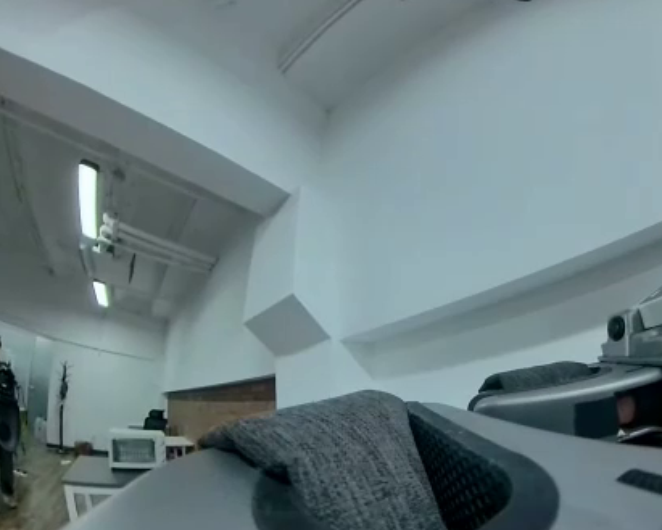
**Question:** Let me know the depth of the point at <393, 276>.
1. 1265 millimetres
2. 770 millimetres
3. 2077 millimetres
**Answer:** 2

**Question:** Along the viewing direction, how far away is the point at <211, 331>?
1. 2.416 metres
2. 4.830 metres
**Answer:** 1

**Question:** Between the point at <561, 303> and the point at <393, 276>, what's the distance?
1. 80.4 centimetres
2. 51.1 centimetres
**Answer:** 2

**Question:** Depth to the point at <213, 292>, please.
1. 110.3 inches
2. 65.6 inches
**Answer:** 1

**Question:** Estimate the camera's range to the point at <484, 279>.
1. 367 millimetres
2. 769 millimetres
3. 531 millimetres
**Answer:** 3

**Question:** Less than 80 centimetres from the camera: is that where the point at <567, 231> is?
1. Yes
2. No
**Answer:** 1

